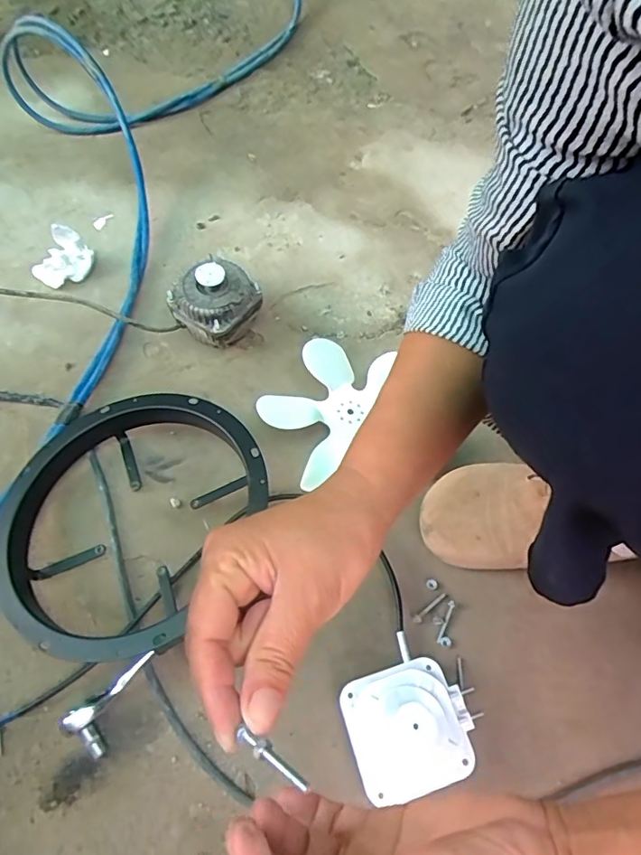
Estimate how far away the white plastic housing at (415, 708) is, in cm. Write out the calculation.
Opposite edges: (397, 632), (454, 784)
True span ≈ 12.6 cm
Apparent span = √((454 - 397)² + (784 - 632)²) = 162 px
Focal length ≈ 530 px
Distance = focal length · true span / apparent span = 530 · 12.6 / 162 = 41.2 cm
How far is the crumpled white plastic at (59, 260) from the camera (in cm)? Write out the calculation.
Opposite edges: (76, 232), (51, 288)
True span ≈ 7.4 cm
Apparent span = √((76 - 51)² + (288 - 232)²) = 61 px
Distance = focal length · true span / apparent span = 530 · 7.4 / 61 = 64.3 cm
